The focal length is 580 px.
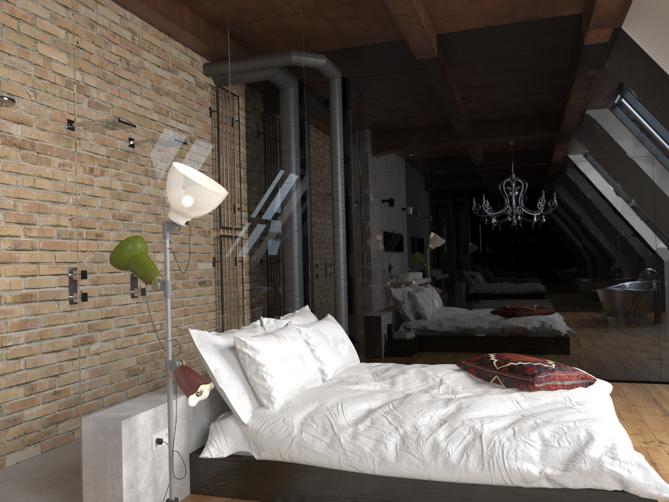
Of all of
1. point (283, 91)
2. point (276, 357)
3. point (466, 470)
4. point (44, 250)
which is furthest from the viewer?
point (283, 91)

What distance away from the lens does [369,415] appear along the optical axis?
9.21ft

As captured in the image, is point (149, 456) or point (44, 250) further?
point (44, 250)

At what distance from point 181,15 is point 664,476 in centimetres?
360

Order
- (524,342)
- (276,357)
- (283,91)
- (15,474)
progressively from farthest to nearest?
(524,342) > (283,91) > (15,474) > (276,357)

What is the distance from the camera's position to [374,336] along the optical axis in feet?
19.4

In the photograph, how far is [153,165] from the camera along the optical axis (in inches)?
119

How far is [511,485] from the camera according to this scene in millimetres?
2402

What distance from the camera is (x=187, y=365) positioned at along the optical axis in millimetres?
3271

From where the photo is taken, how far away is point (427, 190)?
5750 mm

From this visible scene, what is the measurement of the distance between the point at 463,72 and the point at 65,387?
4.42m

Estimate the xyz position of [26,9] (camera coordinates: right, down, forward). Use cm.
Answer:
(-191, -150, 359)

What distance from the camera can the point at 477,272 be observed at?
5.59m

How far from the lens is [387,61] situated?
589cm

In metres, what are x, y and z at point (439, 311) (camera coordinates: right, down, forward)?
(1.03, 0.59, 5.70)

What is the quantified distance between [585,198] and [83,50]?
14.4 feet

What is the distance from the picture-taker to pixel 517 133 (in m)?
5.49

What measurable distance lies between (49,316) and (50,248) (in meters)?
0.43

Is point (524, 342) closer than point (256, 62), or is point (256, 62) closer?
point (256, 62)

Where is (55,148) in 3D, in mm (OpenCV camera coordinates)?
(-1819, -668, 3783)

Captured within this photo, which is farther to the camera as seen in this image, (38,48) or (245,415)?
(38,48)

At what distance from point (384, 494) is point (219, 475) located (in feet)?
2.71

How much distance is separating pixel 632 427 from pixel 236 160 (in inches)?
124
